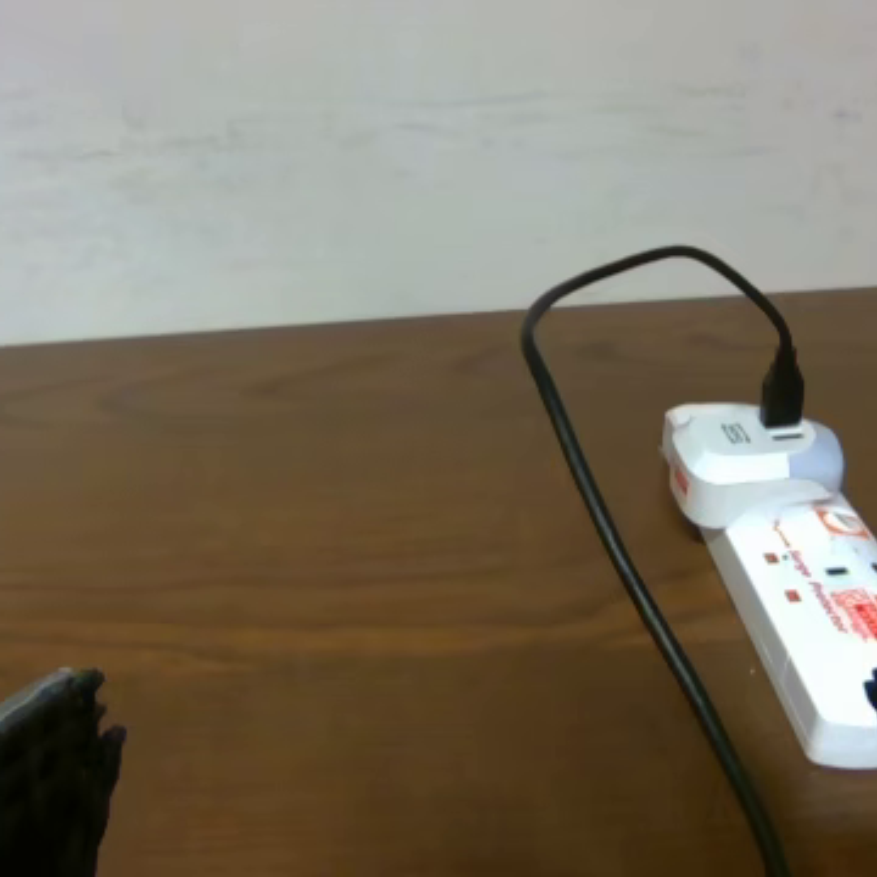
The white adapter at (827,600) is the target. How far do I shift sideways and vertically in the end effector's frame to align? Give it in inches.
5.4in right, 4.4in down
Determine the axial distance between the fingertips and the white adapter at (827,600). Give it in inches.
7.0in
